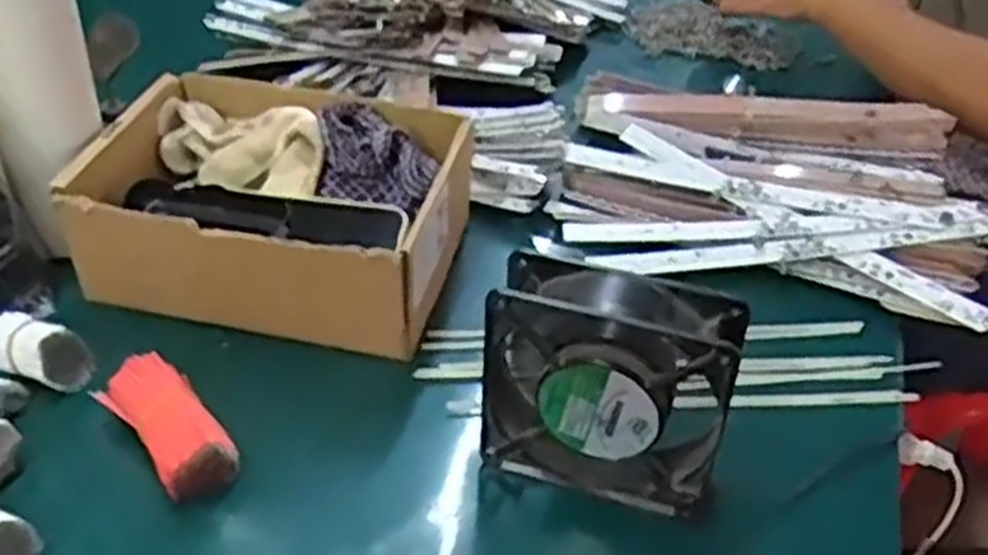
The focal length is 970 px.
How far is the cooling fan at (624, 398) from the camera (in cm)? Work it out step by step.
Opposite edges: (482, 357), (728, 412)
Actual size: about 12.7 cm
Apparent size = sqrt((728 - 482)^2 + (412 - 357)^2) = 252 px
Distance = focal length * actual size / apparent size = 970 * 12.7 / 252 = 48.9 cm
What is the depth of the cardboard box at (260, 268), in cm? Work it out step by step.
Opposite edges: (59, 173), (458, 247)
Actual size: about 26.4 cm
Apparent size = sqrt((458 - 59)^2 + (247 - 173)^2) = 406 px
Distance = focal length * actual size / apparent size = 970 * 26.4 / 406 = 63.1 cm
